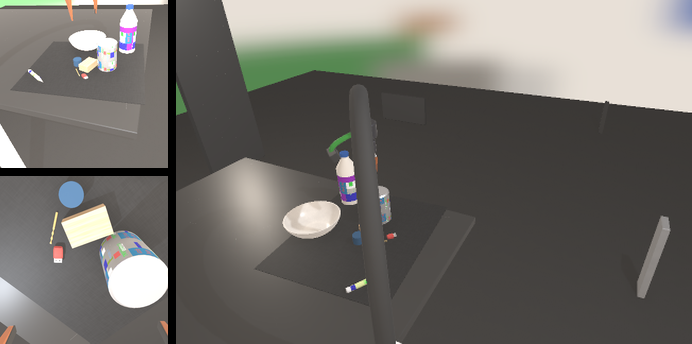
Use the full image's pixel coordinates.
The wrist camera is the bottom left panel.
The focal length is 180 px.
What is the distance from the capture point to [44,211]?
0.926ft

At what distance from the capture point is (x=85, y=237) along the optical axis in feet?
0.900

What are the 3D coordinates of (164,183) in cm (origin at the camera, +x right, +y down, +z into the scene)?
(12.0, -11.4, 26.9)

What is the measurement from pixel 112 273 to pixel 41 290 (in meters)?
0.180

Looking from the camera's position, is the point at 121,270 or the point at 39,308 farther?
the point at 39,308

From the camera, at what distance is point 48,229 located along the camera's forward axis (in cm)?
29.4

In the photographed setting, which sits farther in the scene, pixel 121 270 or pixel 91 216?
pixel 91 216

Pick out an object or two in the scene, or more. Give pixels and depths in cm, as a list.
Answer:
- cylinder [71,194]: 24.7 cm
- block [87,226]: 26.7 cm
- can [132,270]: 20.4 cm
- plug [58,254]: 30.1 cm

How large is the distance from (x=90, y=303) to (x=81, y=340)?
106 mm

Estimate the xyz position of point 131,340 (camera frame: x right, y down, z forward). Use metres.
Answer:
(0.432, 0.731, 1.640)

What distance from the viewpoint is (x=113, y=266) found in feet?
0.697

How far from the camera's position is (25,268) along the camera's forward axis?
0.323 metres

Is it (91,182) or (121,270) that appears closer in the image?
(121,270)

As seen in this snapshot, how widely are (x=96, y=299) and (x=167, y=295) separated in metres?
0.139

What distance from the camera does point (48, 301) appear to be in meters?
0.354

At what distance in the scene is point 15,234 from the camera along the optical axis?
0.296m

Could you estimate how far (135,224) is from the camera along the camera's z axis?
29.4cm

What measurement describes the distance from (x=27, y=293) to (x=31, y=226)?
130 millimetres
